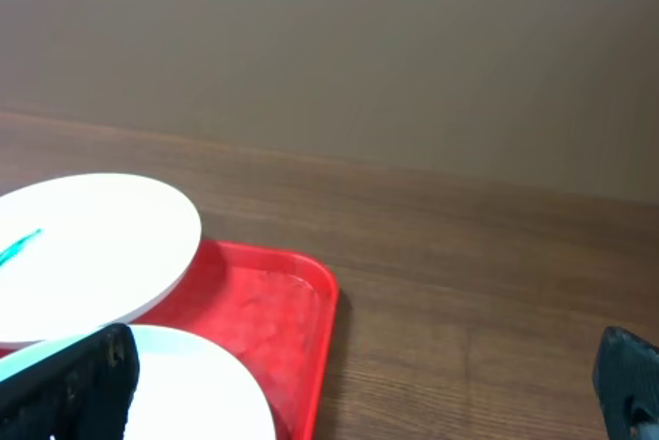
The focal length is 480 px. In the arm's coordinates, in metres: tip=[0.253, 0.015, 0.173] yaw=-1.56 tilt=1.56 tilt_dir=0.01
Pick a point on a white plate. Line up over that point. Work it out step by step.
White plate: at (103, 261)
Where the gripper would land: below the picture
Offset right in the picture ~ -0.193 m
Offset up in the picture ~ 0.242 m
Picture right, in the arm's axes = (cos(yaw), sin(yaw)) = (cos(-1.56), sin(-1.56)) = (0.011, -1.000)
Picture up, in the arm's axes = (-sin(yaw), cos(yaw)) = (1.000, 0.011)
Move = offset right * picture right + offset up * picture up = -0.193 * (0.011, -1.000) + 0.242 * (1.000, 0.011) = (0.240, 0.196) m
Goal = tip + move = (0.253, 0.015) + (0.240, 0.196) = (0.493, 0.211) m
Length of the move = sqrt(0.240**2 + 0.196**2) = 0.310 m
Lined up already (within 0.02 m)? 0.310 >= 0.02, so no
